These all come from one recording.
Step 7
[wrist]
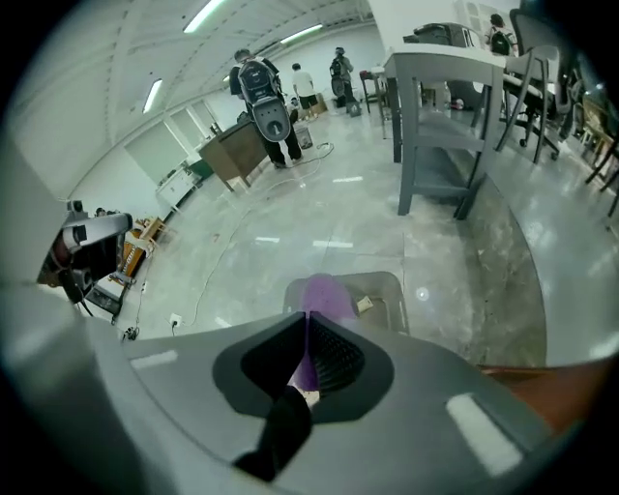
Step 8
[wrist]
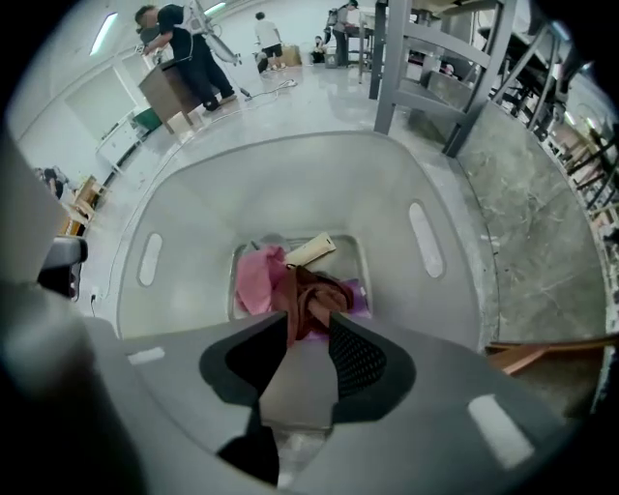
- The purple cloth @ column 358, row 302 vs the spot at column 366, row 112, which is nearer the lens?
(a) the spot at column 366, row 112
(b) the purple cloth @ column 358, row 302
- b
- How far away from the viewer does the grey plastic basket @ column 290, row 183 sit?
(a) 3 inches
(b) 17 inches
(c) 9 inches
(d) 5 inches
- c
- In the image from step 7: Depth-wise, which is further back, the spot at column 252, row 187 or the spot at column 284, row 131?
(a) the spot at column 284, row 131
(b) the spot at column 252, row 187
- b
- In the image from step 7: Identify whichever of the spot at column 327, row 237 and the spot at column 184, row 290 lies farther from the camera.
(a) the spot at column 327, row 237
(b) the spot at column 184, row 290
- b
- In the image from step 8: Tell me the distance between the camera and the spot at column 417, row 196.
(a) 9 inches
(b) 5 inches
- b
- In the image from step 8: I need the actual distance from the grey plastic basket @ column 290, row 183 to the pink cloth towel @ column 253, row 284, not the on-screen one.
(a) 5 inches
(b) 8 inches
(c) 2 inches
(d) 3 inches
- b
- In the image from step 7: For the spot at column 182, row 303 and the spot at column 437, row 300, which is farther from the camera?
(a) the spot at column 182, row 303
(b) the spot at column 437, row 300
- a
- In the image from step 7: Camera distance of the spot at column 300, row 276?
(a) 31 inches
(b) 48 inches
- a
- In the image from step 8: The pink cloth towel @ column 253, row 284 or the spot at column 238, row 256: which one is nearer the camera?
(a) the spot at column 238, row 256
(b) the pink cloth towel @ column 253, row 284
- b
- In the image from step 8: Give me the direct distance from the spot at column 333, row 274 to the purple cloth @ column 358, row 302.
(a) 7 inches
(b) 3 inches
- b
